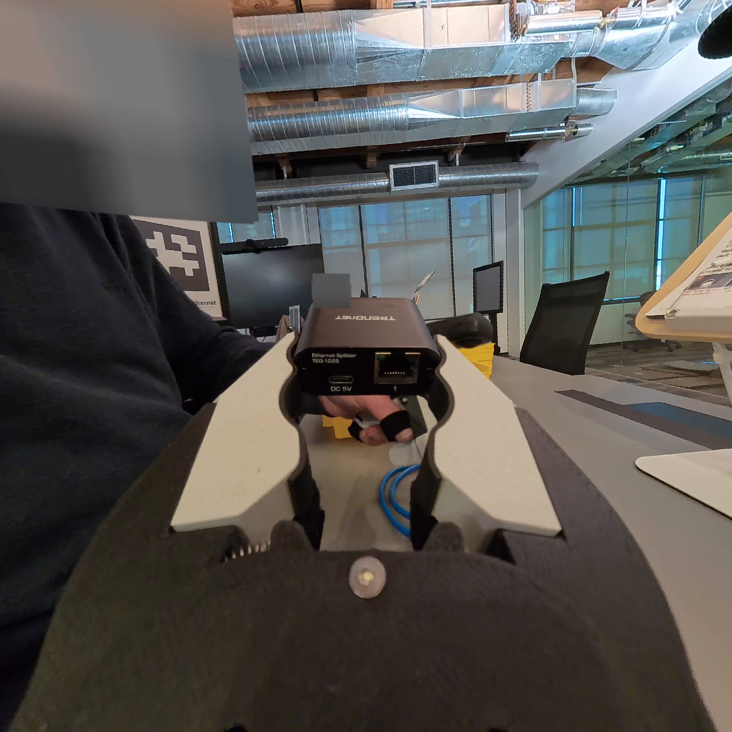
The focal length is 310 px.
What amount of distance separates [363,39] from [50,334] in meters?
3.098

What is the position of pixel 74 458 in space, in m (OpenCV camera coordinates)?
(-0.217, 0.069, 0.229)

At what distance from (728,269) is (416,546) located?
44.3cm

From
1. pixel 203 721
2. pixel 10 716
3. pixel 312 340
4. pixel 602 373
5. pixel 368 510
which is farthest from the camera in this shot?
pixel 602 373

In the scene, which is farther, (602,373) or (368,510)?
(602,373)

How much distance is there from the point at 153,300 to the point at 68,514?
0.273 metres

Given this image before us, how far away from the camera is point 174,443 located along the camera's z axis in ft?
0.254

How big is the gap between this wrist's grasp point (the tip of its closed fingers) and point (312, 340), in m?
0.045

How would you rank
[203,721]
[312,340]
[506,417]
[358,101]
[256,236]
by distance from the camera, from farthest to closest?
[256,236], [358,101], [312,340], [506,417], [203,721]

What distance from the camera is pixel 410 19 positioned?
89.03 inches

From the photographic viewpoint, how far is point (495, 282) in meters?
1.908

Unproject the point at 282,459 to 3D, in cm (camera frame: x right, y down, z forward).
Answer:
(-2.0, 2.2, 7.4)

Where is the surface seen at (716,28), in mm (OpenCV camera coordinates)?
(1401, -1348, 1226)

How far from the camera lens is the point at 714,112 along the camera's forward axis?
3243mm

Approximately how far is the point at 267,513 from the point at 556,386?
2.776ft

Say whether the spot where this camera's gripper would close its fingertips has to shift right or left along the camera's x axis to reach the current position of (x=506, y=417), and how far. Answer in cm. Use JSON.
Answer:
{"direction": "right", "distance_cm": 3.9}

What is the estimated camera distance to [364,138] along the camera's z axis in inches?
126.44

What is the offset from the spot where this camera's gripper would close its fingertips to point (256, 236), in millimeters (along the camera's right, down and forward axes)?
(-1743, -2042, 4713)

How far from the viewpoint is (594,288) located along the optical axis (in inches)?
48.56

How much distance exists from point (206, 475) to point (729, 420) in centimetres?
72.4

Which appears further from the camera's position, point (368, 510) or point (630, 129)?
point (630, 129)

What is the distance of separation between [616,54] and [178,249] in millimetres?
3803

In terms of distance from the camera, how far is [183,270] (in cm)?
75.7

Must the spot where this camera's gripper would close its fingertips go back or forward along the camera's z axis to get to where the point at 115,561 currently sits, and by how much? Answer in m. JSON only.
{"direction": "back", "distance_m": 0.098}

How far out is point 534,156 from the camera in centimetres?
449.6

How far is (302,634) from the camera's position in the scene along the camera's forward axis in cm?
4.3
